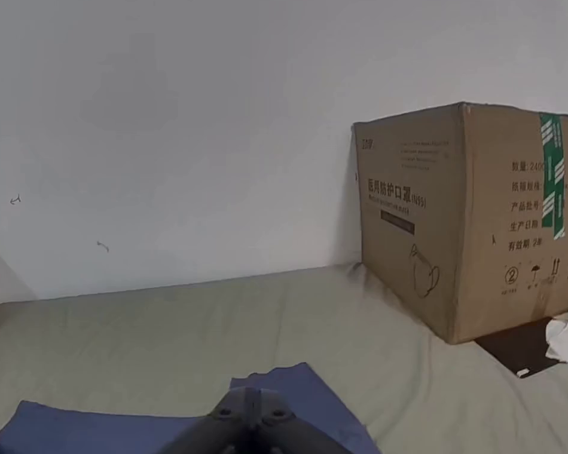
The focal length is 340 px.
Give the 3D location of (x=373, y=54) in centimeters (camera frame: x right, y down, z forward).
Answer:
(32.9, -61.7, 110.6)

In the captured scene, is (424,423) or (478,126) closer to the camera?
(424,423)

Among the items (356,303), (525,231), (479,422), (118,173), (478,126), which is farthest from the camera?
(118,173)

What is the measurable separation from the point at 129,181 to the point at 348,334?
33.31 inches

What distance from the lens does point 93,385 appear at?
56.9 cm

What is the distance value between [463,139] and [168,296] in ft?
3.022

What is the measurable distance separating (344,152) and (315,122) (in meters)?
0.147

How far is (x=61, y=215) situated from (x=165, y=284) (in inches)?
18.33

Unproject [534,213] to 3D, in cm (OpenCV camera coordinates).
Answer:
(54.3, -3.8, 61.5)

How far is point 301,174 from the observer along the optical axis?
1.161 metres

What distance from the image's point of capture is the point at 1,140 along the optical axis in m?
0.942

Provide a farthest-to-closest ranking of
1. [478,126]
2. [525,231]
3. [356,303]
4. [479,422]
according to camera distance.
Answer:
[356,303], [525,231], [478,126], [479,422]

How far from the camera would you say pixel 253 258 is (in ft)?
3.916

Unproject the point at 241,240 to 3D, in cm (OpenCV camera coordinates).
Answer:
(-14.8, 4.6, 117.3)

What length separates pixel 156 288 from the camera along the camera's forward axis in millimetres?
1112

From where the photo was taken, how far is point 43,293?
1081 millimetres

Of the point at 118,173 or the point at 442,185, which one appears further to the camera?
the point at 118,173

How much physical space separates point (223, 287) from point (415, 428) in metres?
0.767

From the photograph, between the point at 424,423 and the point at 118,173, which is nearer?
the point at 424,423

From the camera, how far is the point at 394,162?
2.901ft

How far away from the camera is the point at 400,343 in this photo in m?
0.682

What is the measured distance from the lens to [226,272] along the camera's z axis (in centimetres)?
118.6

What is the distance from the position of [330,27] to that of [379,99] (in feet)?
1.003
